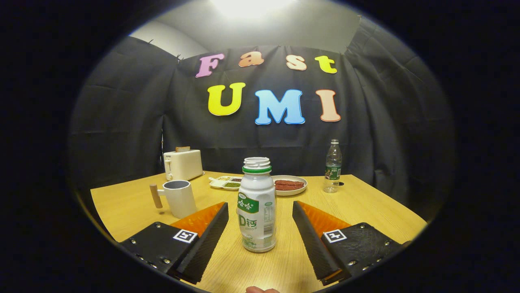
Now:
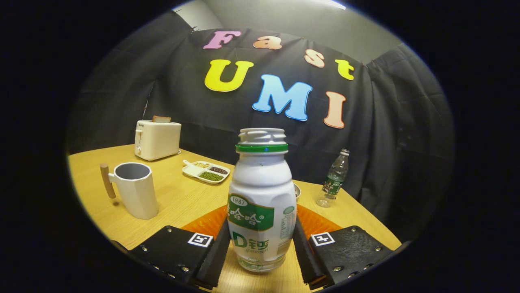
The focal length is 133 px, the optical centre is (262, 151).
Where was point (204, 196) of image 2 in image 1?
[229, 199]
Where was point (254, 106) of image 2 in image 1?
[256, 121]
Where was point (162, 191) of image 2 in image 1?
[198, 200]
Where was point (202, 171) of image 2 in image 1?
[226, 182]
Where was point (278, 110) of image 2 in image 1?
[277, 120]
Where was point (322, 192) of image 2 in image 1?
[327, 180]
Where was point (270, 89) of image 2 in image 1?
[266, 103]
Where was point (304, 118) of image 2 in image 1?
[302, 120]
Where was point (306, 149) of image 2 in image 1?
[313, 147]
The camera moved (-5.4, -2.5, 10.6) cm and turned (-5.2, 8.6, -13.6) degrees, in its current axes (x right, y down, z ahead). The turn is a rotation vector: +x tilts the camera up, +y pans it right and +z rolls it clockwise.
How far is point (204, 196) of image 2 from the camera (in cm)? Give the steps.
In image 1: (229, 199)
Lens distortion: too large to triangulate
Depth ~ 30.3 cm
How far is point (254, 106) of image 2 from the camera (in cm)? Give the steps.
In image 1: (256, 121)
Lens distortion: too large to triangulate
Depth ~ 73.8 cm
